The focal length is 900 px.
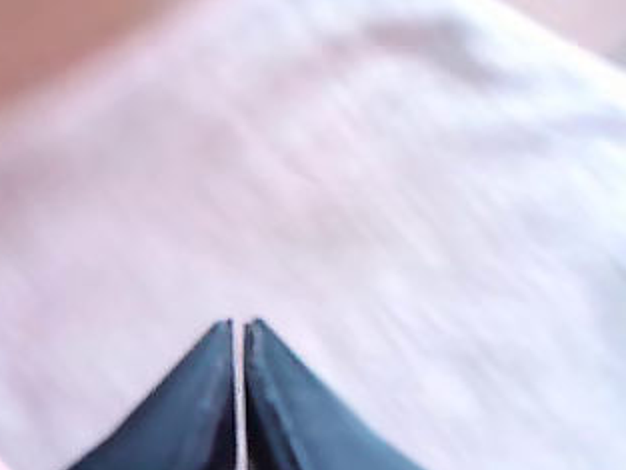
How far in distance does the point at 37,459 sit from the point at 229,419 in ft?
0.530

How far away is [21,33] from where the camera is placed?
0.362 metres

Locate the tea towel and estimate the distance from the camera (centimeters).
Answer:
[417, 243], 32.1 centimeters

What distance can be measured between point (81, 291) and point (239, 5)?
0.160m

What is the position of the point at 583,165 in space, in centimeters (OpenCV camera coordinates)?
(10.0, -2.7, 35.3)

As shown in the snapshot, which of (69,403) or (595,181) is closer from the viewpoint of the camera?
(69,403)

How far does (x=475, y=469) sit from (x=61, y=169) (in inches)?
6.72

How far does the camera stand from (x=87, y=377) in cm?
27.3

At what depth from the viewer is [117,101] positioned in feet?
1.133

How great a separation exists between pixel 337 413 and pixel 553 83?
0.994 ft

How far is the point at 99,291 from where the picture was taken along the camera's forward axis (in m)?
0.292

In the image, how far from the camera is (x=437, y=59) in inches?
15.03

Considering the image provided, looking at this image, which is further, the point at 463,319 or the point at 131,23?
the point at 131,23

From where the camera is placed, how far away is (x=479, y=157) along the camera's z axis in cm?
35.0

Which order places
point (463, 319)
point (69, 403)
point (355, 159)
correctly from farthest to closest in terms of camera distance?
1. point (355, 159)
2. point (463, 319)
3. point (69, 403)

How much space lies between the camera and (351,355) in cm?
29.0

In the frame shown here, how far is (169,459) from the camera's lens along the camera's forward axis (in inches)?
3.64

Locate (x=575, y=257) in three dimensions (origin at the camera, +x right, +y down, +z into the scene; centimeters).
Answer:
(8.9, 0.7, 32.5)
